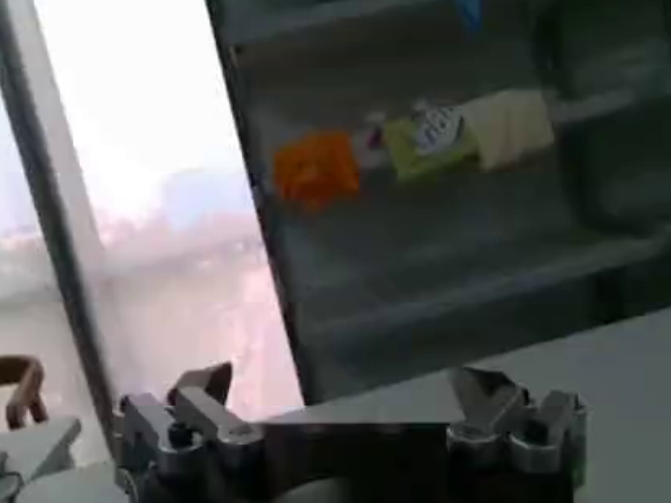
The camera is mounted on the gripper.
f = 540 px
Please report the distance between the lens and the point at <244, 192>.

5.7 ft.

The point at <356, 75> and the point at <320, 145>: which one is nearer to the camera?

The point at <320, 145>.

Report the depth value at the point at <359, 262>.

5.2 ft.

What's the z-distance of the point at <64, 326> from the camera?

5.8 ft.

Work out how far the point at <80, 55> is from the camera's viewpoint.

5.4 ft.

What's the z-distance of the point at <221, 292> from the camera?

5.8 ft.

